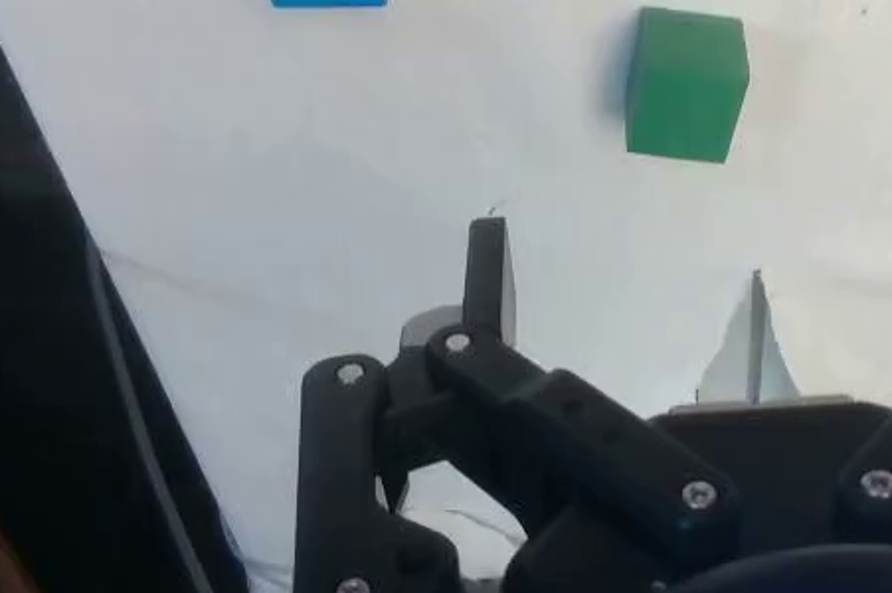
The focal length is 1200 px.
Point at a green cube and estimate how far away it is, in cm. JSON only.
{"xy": [687, 76], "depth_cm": 54.2}
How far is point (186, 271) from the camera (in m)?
0.706
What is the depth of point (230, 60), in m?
0.601
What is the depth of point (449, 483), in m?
0.847
